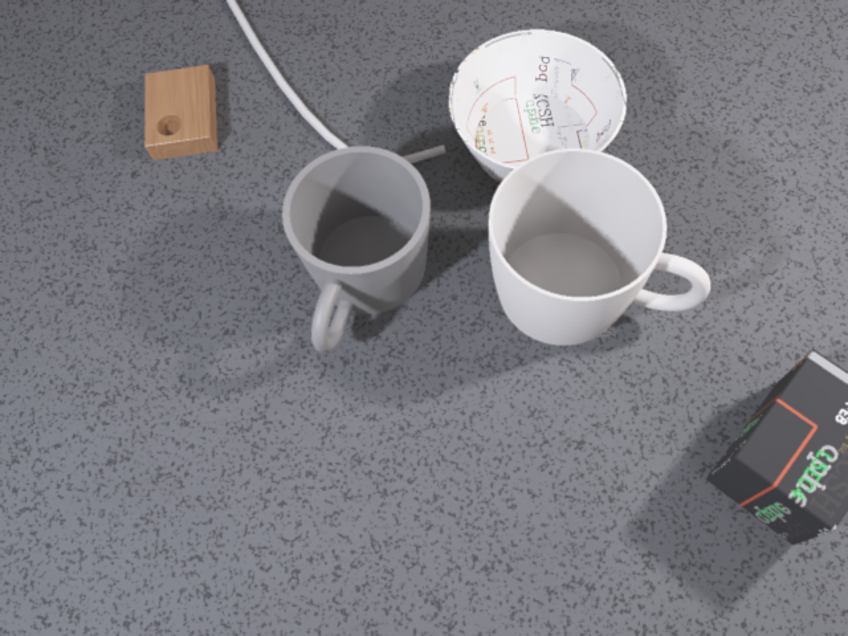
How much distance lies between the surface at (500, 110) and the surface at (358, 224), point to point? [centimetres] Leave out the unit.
14
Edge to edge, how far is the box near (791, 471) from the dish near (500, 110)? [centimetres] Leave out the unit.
18
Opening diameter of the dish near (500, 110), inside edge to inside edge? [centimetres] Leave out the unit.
12
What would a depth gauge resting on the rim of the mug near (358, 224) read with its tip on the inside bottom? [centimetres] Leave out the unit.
7
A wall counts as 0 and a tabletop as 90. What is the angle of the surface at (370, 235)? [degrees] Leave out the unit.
90
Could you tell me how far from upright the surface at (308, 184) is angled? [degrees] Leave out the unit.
5
